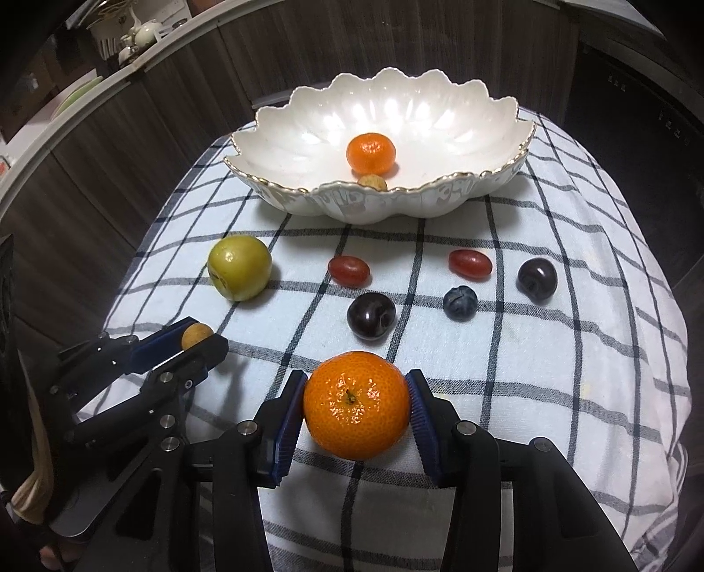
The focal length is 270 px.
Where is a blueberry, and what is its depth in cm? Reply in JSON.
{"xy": [460, 302], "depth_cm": 15.1}
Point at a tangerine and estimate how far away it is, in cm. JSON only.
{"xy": [357, 405], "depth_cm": 9.0}
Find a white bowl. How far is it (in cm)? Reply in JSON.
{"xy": [440, 194], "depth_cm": 13.7}
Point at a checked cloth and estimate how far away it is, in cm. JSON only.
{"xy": [528, 374], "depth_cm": 13.2}
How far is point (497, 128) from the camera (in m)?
0.196
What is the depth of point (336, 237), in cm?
21.0
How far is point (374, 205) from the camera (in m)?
0.148
